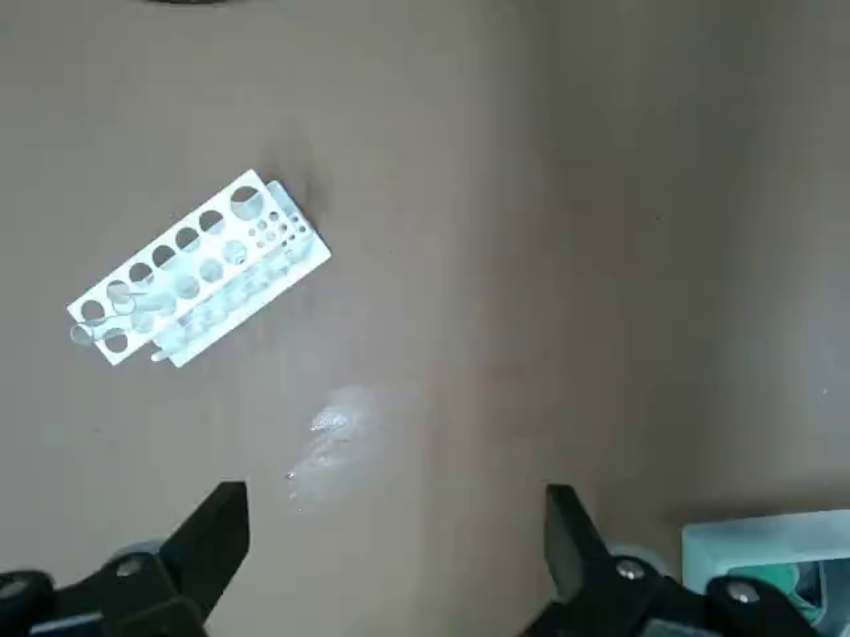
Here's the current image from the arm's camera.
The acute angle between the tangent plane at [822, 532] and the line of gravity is 3 degrees.
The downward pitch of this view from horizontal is 81 degrees.
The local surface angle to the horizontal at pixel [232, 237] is 3 degrees.
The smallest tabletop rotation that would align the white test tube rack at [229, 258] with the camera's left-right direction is 34 degrees.
